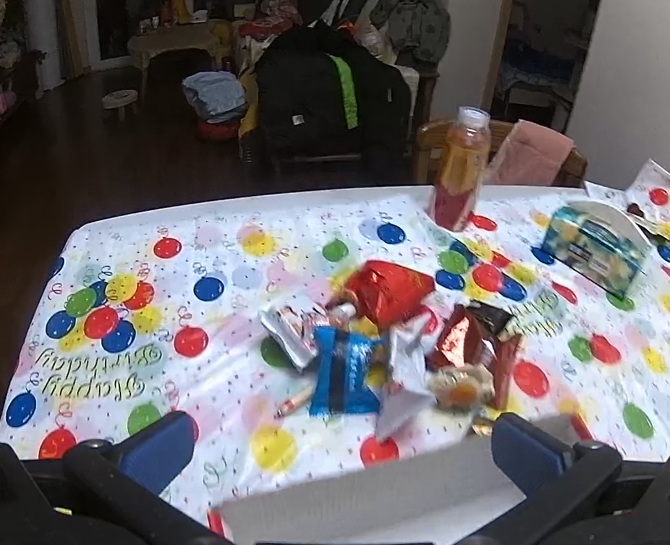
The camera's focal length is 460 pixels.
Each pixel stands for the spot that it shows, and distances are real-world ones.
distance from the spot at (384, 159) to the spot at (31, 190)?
1.914 metres.
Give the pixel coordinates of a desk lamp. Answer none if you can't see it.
none
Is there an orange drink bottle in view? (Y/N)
Y.
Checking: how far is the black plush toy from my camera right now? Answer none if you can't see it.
none
